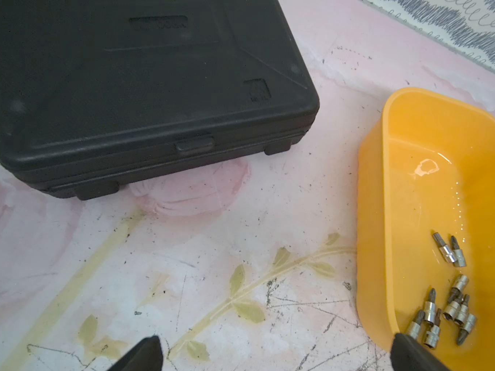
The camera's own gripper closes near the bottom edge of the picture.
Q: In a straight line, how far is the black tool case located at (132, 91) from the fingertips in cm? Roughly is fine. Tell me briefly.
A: roughly 18 centimeters
